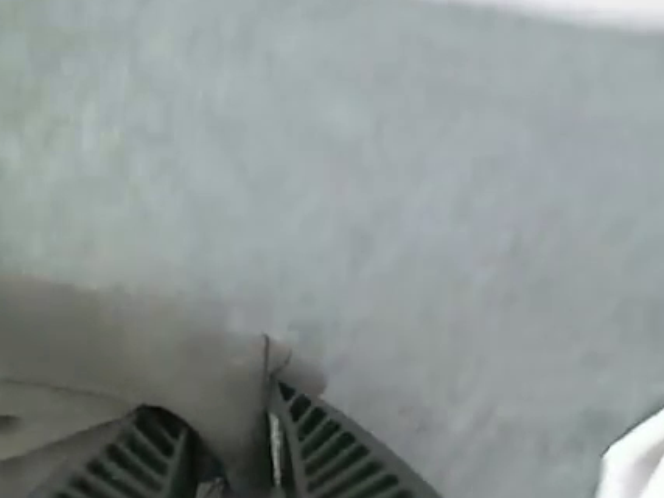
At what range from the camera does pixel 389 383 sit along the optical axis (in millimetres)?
310

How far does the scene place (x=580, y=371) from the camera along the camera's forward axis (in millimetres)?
342

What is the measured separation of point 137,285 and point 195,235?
0.036 metres

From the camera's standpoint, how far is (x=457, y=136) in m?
0.391

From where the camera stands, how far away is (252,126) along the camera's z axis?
1.158ft

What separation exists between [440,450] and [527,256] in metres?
0.116

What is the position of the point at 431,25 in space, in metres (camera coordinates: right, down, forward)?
(0.059, -0.134, 0.427)

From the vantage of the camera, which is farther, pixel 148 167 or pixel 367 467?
pixel 148 167

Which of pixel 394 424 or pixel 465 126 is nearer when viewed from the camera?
pixel 394 424

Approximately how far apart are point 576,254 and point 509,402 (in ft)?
0.316

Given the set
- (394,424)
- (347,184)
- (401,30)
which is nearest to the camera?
(394,424)

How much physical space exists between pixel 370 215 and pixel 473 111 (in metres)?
0.101

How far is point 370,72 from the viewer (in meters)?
0.394

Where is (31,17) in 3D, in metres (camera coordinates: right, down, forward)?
(-0.150, -0.116, 0.345)

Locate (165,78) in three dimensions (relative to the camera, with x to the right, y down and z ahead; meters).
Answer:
(-0.084, -0.086, 0.351)

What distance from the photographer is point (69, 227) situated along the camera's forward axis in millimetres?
299

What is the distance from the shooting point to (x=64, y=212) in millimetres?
301

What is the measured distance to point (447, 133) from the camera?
38.9cm

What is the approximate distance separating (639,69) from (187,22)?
0.288m

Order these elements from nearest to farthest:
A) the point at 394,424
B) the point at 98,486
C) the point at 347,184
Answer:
1. the point at 98,486
2. the point at 394,424
3. the point at 347,184

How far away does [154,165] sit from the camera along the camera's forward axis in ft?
1.069

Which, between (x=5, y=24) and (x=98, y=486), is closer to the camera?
(x=98, y=486)

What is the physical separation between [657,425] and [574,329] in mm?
56
